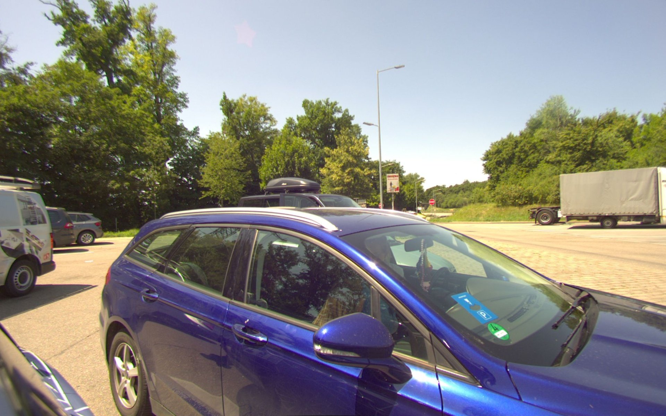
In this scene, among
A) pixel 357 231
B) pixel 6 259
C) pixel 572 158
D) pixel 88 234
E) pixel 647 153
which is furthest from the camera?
pixel 572 158

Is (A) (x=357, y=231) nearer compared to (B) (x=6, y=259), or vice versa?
(A) (x=357, y=231)

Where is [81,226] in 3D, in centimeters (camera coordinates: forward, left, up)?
(1576, 1122, -87)

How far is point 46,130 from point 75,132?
198 cm

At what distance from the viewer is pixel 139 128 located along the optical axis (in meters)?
31.3

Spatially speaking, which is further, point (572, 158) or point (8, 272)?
point (572, 158)

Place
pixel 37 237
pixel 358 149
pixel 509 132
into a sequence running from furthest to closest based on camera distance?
1. pixel 509 132
2. pixel 358 149
3. pixel 37 237

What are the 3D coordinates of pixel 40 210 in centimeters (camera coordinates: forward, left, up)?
(682, 566, -7)

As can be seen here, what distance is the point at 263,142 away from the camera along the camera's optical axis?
4881 cm

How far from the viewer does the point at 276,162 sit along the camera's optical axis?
115 ft

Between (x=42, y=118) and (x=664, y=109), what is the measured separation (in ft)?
186

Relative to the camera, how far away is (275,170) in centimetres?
3520

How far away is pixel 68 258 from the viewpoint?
11783 mm

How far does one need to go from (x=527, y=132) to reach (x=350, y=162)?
4559cm

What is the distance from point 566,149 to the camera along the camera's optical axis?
37593mm

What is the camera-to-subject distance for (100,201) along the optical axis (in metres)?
27.9

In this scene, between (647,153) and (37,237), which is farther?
(647,153)

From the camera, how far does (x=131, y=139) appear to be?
97.1 feet

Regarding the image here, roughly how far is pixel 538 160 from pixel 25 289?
6099 centimetres

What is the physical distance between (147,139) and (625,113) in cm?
5393

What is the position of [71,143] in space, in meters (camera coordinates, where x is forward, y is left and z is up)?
(23.10, 17.10, 4.12)

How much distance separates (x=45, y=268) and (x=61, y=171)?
72.8 feet

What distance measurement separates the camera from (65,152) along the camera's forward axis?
24.1 meters
